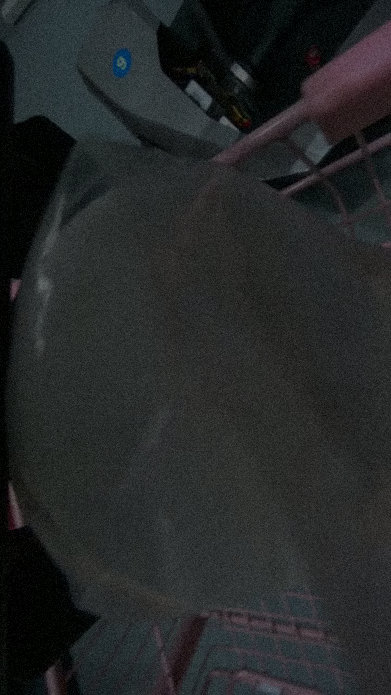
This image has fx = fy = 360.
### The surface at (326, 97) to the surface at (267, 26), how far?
about 66.3 cm

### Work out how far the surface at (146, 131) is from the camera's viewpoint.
about 70.4 cm

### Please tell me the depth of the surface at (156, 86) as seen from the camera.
about 66.8 cm

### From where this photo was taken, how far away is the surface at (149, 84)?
about 67.5 cm

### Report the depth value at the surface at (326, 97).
about 11.1 cm

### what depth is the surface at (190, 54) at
about 72.4 cm

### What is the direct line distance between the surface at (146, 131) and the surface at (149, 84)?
about 8.0 cm

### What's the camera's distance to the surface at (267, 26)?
about 59.0 cm

